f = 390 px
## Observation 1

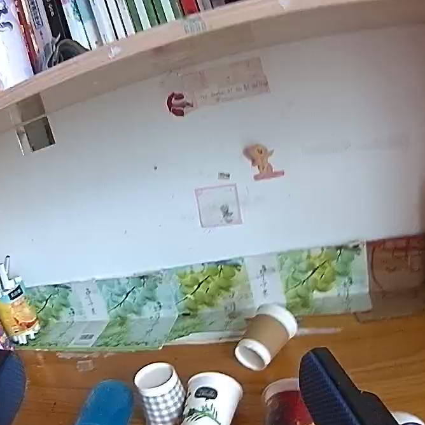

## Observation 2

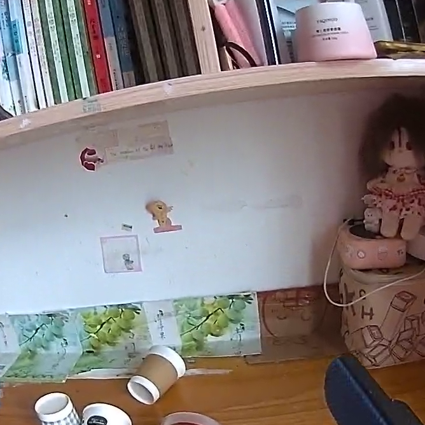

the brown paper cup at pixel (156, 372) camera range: 595 mm
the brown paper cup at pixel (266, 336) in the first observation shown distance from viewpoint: 535 mm
